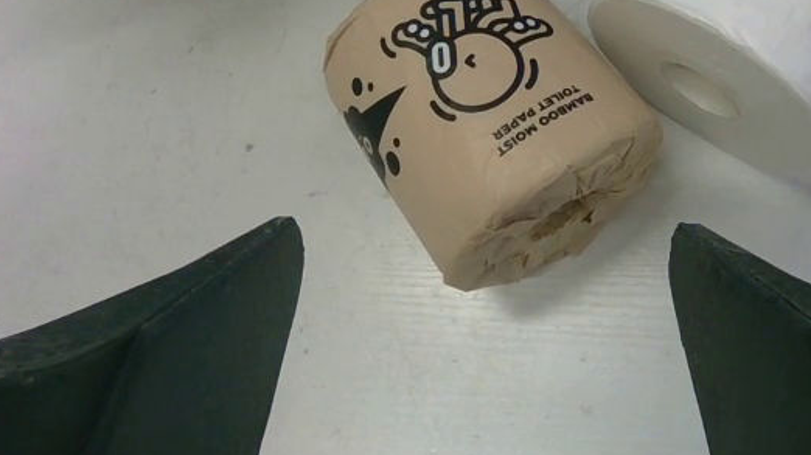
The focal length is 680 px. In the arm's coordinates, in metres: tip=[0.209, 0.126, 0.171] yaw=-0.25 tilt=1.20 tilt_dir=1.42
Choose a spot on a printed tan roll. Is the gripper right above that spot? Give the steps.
Printed tan roll: pixel (508, 135)
Where the gripper would land: (583, 306)
Offset right in the image ≈ -0.012 m
Offset up in the image ≈ 0.051 m
Image right, in the arm's axes = (cos(yaw), sin(yaw)) = (cos(-0.25), sin(-0.25)) = (0.969, -0.247)
Image up, in the arm's axes = (-sin(yaw), cos(yaw)) = (0.247, 0.969)
Move = offset right × image right + offset up × image up = -0.012 × (0.969, -0.247) + 0.051 × (0.247, 0.969) = (0.001, 0.052) m
Goal = tip + move = (0.209, 0.126) + (0.001, 0.052) = (0.210, 0.178) m
Length of the move = √(0.001² + 0.052²) = 0.052 m
Lined up (within 0.02 m)? 0.052 ≥ 0.02, so no
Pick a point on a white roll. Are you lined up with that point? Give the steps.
White roll: pixel (760, 13)
Where the gripper would land: (583, 306)
Offset right in the image ≈ 0.076 m
Offset up in the image ≈ 0.082 m
Image right, in the arm's axes = (cos(yaw), sin(yaw)) = (cos(-0.25), sin(-0.25)) = (0.969, -0.247)
Image up, in the arm's axes = (-sin(yaw), cos(yaw)) = (0.247, 0.969)
Move = offset right × image right + offset up × image up = 0.076 × (0.969, -0.247) + 0.082 × (0.247, 0.969) = (0.094, 0.061) m
Goal = tip + move = (0.209, 0.126) + (0.094, 0.061) = (0.303, 0.187) m
Length of the move = √(0.094² + 0.061²) = 0.112 m
Lined up (within 0.02 m)? 0.112 ≥ 0.02, so no
